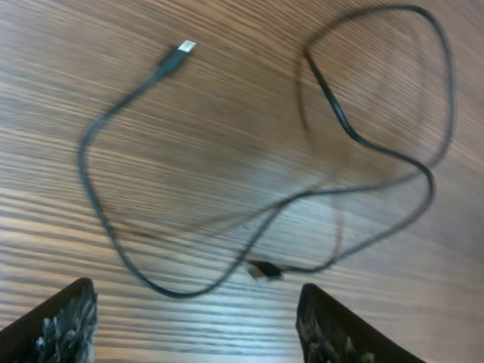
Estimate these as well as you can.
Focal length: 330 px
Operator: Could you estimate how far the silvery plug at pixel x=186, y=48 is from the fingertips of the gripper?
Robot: 14.6cm.
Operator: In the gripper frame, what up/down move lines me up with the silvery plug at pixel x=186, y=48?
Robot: Up by 5.8cm.
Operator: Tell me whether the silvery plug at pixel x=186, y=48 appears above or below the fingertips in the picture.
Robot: Above.
